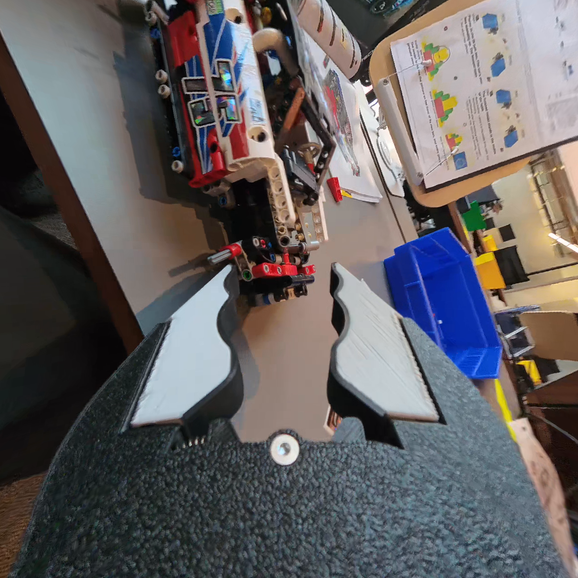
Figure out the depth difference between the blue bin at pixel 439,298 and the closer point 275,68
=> 44.8 centimetres
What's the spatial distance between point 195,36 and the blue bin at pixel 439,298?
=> 63.9 centimetres
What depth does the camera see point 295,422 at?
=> 18.3 centimetres
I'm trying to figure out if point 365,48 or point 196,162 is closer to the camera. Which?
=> Point 196,162
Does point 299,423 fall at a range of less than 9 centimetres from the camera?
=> No
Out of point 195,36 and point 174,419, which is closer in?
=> Point 174,419
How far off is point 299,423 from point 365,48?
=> 74.6 centimetres
